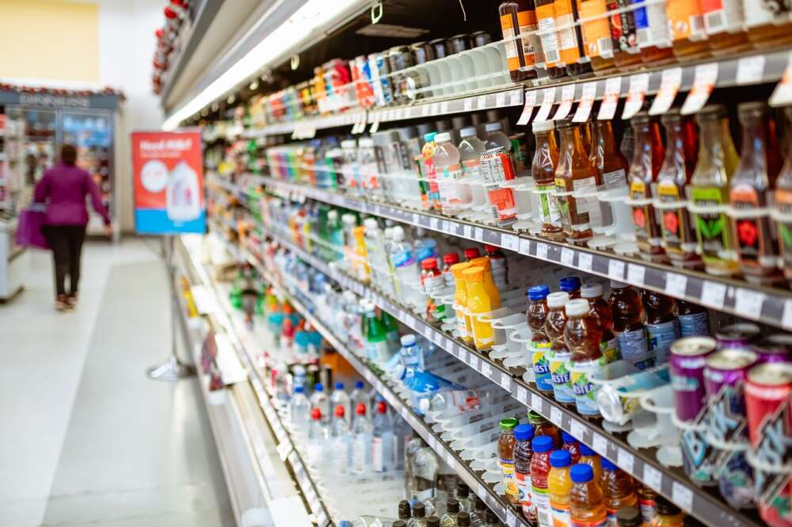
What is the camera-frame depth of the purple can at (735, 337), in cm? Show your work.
Edge pixels: (714, 337), (761, 332)
Real size parallel to the image plane ≈ 9.1 cm
Apparent size = √((761 − 714)² + (337 − 332)²) = 47 px
Focal length ≈ 700 px
Distance = focal length × real size ÷ apparent size = 700 × 9.1 ÷ 47 = 135.5 cm
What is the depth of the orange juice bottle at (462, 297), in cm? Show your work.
Edge pixels: (464, 261), (465, 342)
Real size parallel to the image plane ≈ 27.3 cm
Apparent size = √((465 − 464)² + (342 − 261)²) = 81 px
Distance = focal length × real size ÷ apparent size = 700 × 27.3 ÷ 81 = 235.9 cm
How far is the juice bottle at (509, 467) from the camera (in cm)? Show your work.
Edge pixels: (507, 417), (508, 500)
Real size parallel to the image plane ≈ 25.3 cm
Apparent size = √((508 − 507)² + (500 − 417)²) = 83 px
Distance = focal length × real size ÷ apparent size = 700 × 25.3 ÷ 83 = 213.4 cm
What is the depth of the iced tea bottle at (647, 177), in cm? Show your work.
Edge pixels: (646, 114), (646, 258)
Real size parallel to the image plane ≈ 30.8 cm
Apparent size = 258 − 114 = 144 px
Distance = focal length × real size ÷ apparent size = 700 × 30.8 ÷ 144 = 149.7 cm
